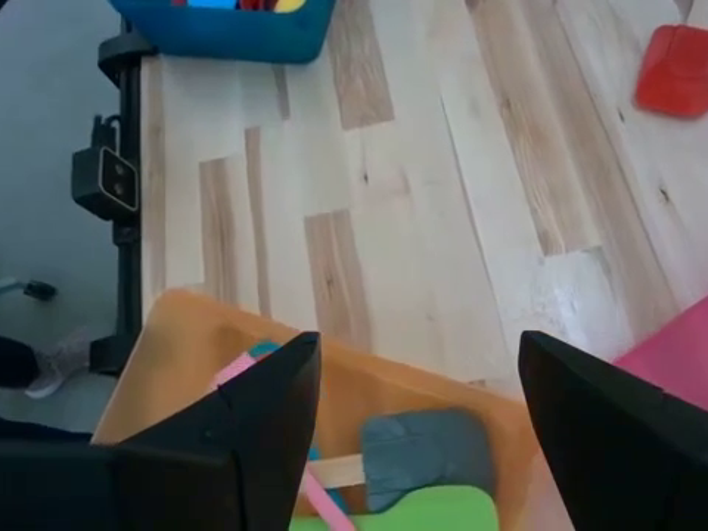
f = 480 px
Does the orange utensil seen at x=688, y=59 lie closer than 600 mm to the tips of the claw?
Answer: yes
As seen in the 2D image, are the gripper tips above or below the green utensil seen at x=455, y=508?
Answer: In the 2D image, the gripper tips are above the green utensil seen at x=455, y=508.
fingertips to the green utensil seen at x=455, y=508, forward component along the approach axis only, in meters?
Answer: 0.12 m forward.
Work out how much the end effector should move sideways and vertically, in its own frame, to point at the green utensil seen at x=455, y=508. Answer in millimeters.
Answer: Move 35 mm right and 177 mm down.
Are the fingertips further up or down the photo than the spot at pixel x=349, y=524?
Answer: The fingertips are further up in the photo.
